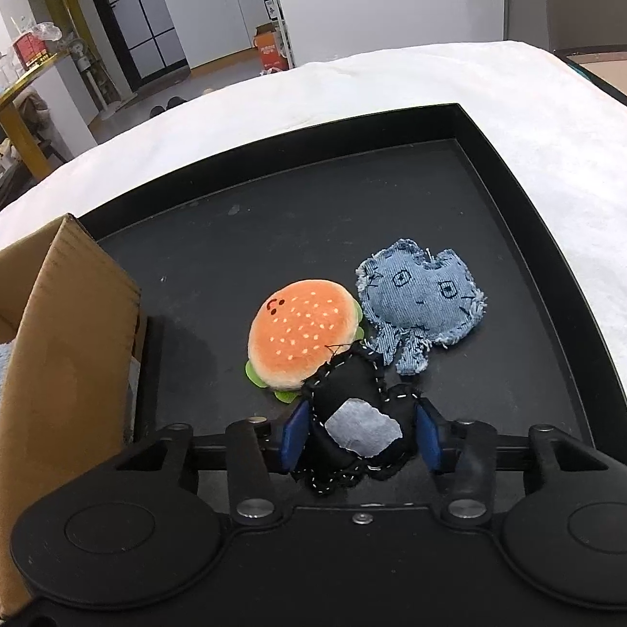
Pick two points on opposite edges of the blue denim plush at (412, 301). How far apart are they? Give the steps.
Real size ≈ 6.0 cm
Endpoints: (373, 254), (449, 346)
Apparent size = √((449 − 373)² + (346 − 254)²) = 119 px
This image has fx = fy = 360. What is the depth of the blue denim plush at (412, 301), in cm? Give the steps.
Depth = focal length × real size ÷ apparent size = 360 × 6.0 ÷ 119 = 18.2 cm
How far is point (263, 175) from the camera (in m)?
0.264
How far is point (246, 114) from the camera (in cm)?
37.3
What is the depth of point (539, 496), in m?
0.060
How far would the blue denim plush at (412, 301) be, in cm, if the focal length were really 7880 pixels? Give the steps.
Depth = focal length × real size ÷ apparent size = 7880 × 6.0 ÷ 119 = 397.3 cm
